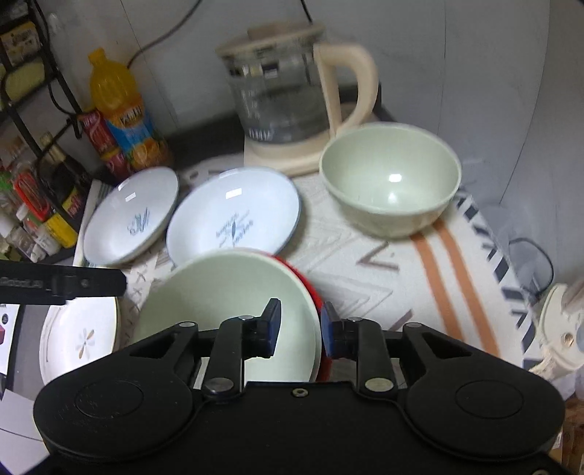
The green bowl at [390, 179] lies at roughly 33.1 centimeters from the camera.
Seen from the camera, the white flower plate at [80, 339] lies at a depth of 27.6 centimeters.
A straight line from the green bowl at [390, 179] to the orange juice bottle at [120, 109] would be 43.4 centimeters long.
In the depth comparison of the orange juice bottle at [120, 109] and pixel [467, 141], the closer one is the orange juice bottle at [120, 109].
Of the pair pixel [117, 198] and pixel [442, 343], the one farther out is pixel [117, 198].
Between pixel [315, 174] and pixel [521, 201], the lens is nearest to pixel [315, 174].
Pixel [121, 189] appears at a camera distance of 41.7 centimeters.
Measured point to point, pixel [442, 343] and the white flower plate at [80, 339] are 42.7 centimeters apart.
